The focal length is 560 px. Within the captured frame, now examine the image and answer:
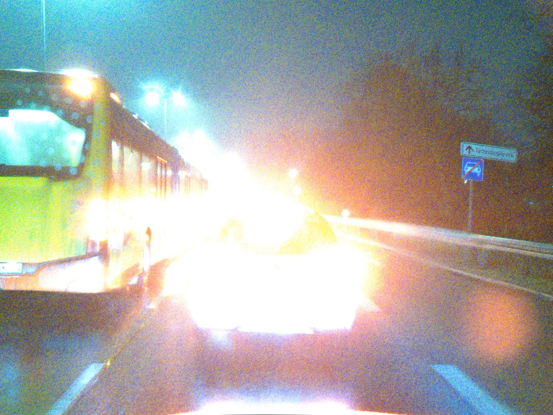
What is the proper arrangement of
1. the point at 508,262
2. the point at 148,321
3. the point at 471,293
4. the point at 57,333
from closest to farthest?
the point at 57,333
the point at 148,321
the point at 471,293
the point at 508,262

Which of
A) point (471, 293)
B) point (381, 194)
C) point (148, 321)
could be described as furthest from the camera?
point (381, 194)

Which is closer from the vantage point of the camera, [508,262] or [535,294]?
[535,294]

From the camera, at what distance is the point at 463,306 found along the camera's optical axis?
879 cm

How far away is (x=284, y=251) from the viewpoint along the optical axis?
5.43 metres

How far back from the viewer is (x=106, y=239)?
690 cm

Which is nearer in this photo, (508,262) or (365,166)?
(508,262)

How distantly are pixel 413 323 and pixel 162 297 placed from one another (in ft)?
13.4

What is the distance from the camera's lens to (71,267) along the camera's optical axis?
22.3 feet

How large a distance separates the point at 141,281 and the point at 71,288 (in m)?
2.92

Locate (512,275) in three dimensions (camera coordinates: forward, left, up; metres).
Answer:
(12.20, -5.10, -1.41)

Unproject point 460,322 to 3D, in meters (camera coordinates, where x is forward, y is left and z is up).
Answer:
(7.59, -2.48, -1.47)

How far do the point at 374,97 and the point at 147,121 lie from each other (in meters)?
19.9

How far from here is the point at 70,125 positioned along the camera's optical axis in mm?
6827

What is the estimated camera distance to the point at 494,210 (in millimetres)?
42035

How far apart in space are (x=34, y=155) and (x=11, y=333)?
204 centimetres

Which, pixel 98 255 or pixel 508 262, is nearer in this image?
pixel 98 255

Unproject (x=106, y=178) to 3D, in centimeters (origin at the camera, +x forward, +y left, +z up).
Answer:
(691, 212, 34)

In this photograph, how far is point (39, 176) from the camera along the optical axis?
681cm

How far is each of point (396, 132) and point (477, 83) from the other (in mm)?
4753

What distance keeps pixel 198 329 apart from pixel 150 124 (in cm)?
683

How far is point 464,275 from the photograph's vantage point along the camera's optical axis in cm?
1262

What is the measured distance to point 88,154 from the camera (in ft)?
22.3
